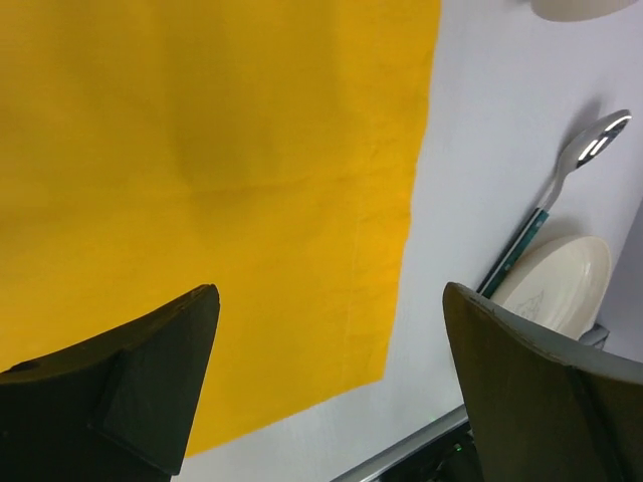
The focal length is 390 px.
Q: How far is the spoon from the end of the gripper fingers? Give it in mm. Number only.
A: 285
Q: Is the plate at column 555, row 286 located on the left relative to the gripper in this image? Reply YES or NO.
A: NO
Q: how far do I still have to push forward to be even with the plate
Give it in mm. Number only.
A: 155
